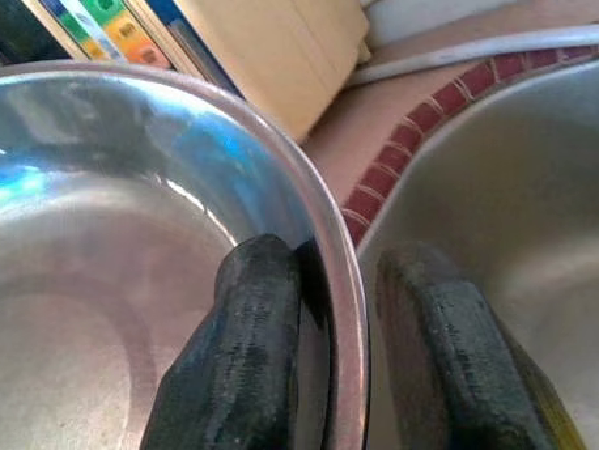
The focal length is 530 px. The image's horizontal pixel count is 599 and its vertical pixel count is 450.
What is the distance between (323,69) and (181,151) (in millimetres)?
234

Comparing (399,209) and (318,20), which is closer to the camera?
(399,209)

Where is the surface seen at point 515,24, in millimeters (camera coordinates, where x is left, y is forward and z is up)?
(-138, 333, 129)

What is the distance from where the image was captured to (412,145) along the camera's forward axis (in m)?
0.31

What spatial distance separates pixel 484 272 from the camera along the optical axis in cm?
33.4

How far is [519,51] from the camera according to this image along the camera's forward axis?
0.30 metres

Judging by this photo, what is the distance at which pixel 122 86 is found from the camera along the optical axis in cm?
13.8

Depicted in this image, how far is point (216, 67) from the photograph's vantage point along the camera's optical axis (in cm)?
30.9

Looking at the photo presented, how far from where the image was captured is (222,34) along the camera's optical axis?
0.976ft

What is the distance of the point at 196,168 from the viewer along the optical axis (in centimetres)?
13.7

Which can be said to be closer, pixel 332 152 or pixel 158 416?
pixel 158 416

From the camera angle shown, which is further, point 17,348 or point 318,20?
point 318,20

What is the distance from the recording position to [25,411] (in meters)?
0.12

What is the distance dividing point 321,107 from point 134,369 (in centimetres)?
25.3

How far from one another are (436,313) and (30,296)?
0.13 m

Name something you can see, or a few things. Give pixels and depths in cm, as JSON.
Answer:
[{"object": "bowl", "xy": [33, 318], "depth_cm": 14.5}]

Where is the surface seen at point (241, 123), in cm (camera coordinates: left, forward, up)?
(1.3, 11.7, 2.3)

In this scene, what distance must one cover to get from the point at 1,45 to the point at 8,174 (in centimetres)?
31.2
